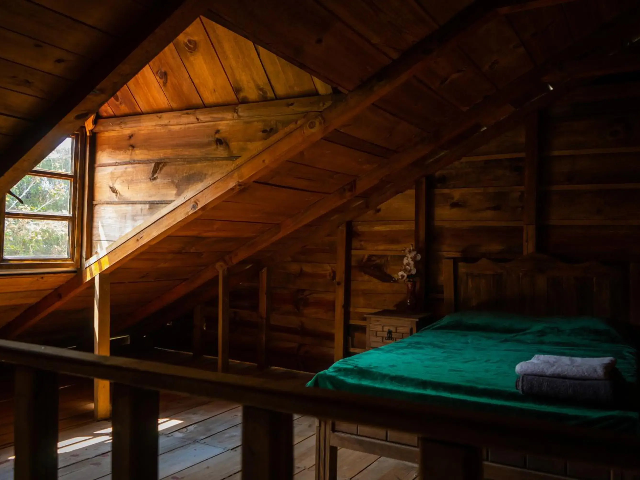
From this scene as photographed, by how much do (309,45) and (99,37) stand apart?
0.83 metres

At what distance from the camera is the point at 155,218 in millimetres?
3314

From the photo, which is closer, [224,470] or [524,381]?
[524,381]

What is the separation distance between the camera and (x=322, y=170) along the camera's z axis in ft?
11.1

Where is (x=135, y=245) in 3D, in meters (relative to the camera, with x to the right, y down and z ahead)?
(-1.16, 0.04, 3.44)

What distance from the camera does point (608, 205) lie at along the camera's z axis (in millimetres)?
3761

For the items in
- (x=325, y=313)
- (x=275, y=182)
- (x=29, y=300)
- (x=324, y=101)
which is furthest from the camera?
(x=325, y=313)

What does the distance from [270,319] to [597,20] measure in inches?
139

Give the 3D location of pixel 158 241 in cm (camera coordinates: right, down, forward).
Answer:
(-101, 1, 341)

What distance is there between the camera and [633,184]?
3669 mm

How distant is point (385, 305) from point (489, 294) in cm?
89

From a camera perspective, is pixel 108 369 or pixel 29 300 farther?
pixel 29 300

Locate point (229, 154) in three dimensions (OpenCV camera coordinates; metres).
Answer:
(-0.51, -0.48, 3.04)

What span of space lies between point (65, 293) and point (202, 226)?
1.27 metres

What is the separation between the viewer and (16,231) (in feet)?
12.6

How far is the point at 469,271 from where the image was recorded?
4.14 metres

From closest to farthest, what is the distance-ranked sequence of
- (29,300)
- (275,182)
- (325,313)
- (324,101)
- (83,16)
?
(83,16) → (324,101) → (275,182) → (29,300) → (325,313)

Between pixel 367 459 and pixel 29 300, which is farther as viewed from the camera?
pixel 29 300

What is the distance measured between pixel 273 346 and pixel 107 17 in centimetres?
390

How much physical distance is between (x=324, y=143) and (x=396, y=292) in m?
1.90

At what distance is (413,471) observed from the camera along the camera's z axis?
113 inches

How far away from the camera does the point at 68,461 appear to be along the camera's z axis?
2.94 m

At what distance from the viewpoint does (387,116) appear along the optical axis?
305 cm
